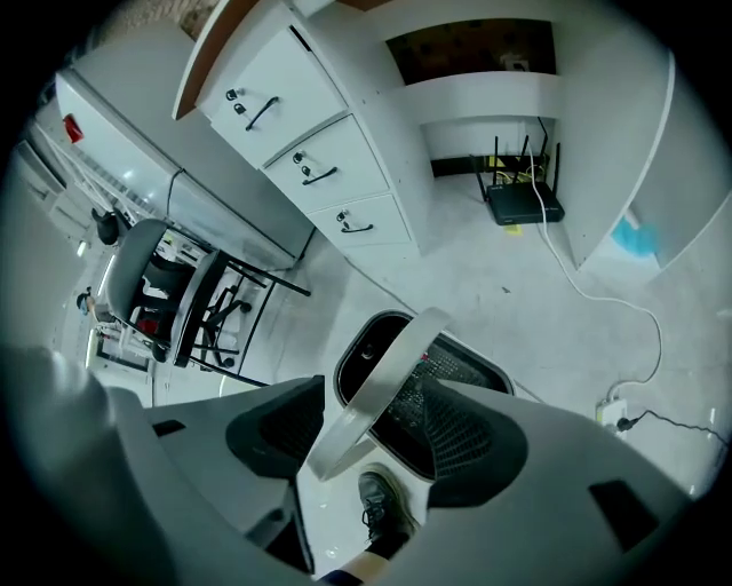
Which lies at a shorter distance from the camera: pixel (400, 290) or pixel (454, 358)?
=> pixel (454, 358)
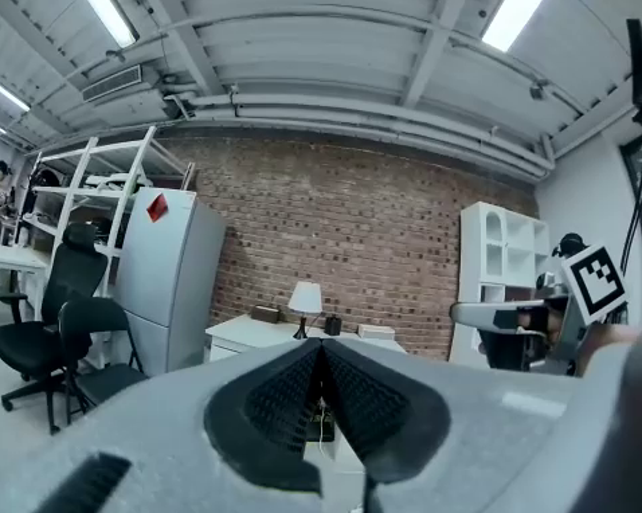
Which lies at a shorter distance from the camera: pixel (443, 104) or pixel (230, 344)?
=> pixel (230, 344)
